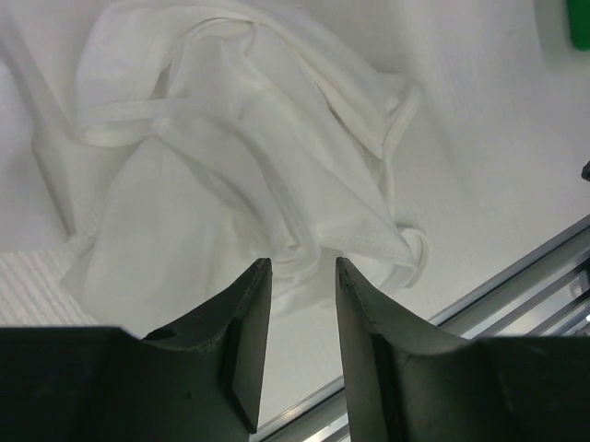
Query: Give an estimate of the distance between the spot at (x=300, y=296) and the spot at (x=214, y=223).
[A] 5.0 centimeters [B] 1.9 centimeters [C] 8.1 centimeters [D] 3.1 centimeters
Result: [C] 8.1 centimeters
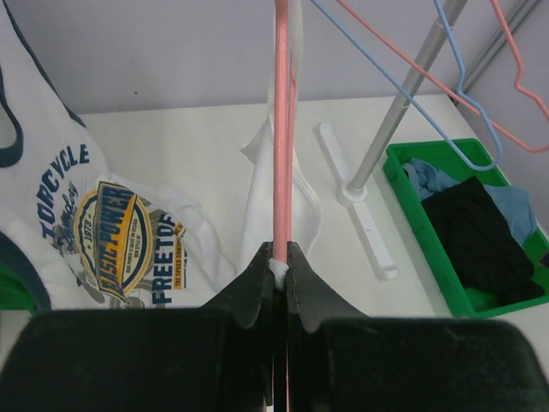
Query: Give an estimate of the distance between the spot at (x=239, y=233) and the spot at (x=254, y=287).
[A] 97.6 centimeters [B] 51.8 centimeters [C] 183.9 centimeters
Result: [B] 51.8 centimeters
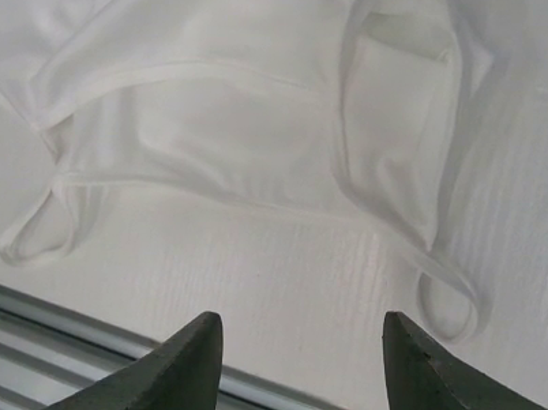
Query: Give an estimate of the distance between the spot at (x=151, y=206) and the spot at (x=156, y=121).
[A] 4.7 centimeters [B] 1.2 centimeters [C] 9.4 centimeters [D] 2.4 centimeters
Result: [A] 4.7 centimeters
